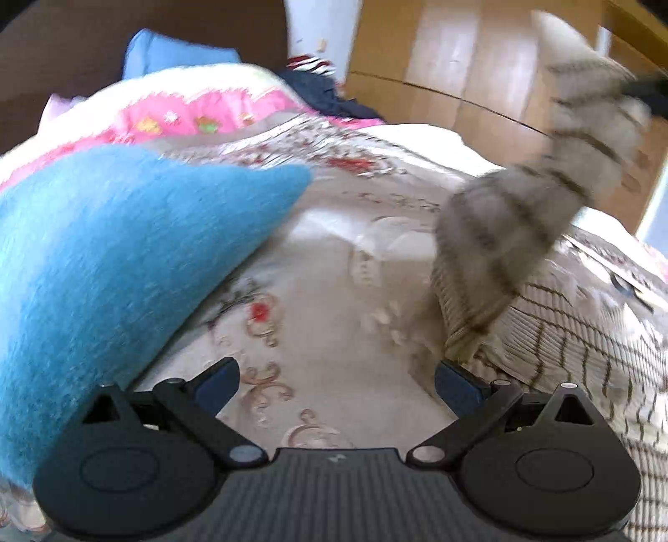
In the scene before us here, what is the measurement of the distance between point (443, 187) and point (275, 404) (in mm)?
530

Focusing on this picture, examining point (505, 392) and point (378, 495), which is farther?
point (505, 392)

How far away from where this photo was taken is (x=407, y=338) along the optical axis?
0.213 m

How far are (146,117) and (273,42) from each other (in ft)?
2.858

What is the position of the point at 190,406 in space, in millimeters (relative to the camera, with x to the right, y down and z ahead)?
(-40, 32, 75)

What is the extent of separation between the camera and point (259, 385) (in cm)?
16.0

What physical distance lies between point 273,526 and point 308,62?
1663 millimetres

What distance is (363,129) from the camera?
0.871 metres

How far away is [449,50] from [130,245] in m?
2.227

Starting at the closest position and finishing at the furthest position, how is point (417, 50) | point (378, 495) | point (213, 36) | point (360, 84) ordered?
1. point (378, 495)
2. point (213, 36)
3. point (417, 50)
4. point (360, 84)

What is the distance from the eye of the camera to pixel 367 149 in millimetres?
607

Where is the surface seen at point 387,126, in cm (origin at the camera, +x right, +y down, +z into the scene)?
(16.0, -51.2, 87.6)

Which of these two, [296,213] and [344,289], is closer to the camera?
[344,289]

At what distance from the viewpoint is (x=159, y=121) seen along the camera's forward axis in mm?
425

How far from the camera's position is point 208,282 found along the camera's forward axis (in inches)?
7.33

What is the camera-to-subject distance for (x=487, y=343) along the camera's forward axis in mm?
210

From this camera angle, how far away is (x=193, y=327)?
178 millimetres
